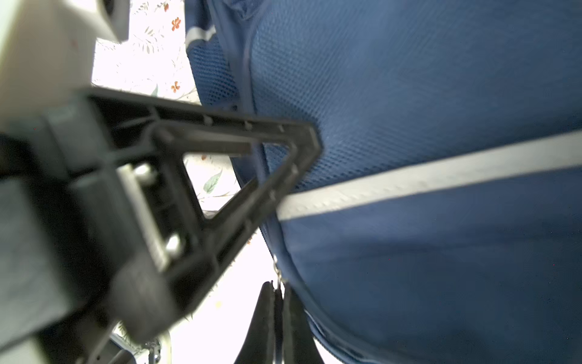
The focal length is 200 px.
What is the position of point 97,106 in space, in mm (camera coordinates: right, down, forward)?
(-50, -18, 55)

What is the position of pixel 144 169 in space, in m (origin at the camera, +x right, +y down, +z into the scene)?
(-0.041, -0.002, 0.061)

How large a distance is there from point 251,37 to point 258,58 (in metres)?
0.010

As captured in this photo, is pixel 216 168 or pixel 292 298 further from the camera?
pixel 216 168

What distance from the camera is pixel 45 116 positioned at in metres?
0.052

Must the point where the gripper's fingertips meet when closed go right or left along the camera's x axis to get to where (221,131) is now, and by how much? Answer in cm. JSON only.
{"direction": "left", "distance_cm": 2.1}

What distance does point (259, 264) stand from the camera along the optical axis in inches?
7.97

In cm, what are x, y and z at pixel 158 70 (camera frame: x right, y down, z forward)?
(-16.1, -13.1, 26.7)

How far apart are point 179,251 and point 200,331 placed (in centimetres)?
21.1

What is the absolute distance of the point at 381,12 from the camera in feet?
0.232

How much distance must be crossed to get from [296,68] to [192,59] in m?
0.092

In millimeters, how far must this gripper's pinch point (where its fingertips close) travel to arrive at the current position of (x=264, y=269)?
112

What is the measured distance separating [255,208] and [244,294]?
0.162 meters

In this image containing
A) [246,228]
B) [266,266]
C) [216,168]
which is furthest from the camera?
[216,168]

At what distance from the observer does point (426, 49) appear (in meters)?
0.066

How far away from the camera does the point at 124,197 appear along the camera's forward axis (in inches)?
2.16

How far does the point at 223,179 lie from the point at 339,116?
169 mm

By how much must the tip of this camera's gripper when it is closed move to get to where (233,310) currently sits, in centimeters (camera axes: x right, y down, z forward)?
(-4.8, 7.7, 11.4)

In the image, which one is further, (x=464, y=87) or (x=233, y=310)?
(x=233, y=310)

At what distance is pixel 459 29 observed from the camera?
63 millimetres

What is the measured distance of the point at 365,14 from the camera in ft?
0.239

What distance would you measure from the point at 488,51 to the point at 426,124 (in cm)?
2.4

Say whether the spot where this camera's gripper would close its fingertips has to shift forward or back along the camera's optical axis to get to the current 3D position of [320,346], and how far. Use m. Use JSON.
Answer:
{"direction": "forward", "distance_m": 0.070}

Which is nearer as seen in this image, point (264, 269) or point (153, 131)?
point (153, 131)

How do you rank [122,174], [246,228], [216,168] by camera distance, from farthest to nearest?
[216,168] → [246,228] → [122,174]

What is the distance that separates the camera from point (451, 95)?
2.56 inches

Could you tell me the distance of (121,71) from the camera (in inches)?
11.41
